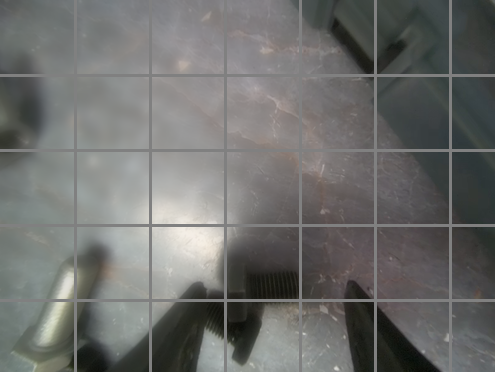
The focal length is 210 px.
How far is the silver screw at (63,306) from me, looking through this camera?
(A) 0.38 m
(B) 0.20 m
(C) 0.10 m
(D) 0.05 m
C
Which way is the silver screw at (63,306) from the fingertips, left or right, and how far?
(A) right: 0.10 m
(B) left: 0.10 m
B
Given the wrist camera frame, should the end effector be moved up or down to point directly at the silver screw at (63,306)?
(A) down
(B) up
A
